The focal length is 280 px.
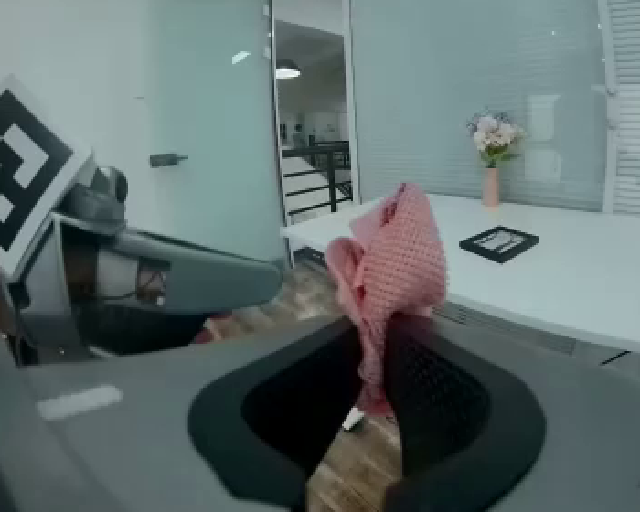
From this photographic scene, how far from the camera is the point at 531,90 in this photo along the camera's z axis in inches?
23.16

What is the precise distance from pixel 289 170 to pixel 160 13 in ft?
5.127

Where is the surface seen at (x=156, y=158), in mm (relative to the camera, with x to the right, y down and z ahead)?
(-1017, -534, 1537)

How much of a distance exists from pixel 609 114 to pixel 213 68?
6.921ft

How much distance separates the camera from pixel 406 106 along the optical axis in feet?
3.217

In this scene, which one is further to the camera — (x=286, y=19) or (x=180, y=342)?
(x=286, y=19)

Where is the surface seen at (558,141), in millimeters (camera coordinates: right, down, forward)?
(718, -308, 591)

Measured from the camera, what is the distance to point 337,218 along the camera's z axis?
2.775 feet

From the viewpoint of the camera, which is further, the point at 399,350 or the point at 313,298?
the point at 313,298

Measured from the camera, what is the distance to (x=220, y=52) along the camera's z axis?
60.54 inches

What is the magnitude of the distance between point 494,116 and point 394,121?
1.643ft

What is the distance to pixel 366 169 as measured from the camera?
4.237 ft

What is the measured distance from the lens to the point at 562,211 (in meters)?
0.622

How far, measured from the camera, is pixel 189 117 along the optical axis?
1.586 m

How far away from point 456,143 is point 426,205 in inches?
38.22

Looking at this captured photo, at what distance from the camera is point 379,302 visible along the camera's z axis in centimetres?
10.6

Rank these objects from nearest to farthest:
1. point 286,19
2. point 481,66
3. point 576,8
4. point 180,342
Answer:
point 180,342 → point 576,8 → point 481,66 → point 286,19

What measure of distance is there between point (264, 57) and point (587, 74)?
2.014 metres

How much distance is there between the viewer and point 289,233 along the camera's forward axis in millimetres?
781

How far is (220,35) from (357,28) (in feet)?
3.577

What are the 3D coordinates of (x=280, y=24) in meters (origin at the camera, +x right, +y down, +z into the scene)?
(-0.408, -1.835, 1.761)

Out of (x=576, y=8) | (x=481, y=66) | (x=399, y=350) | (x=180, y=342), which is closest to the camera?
(x=399, y=350)

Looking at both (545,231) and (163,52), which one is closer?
(545,231)
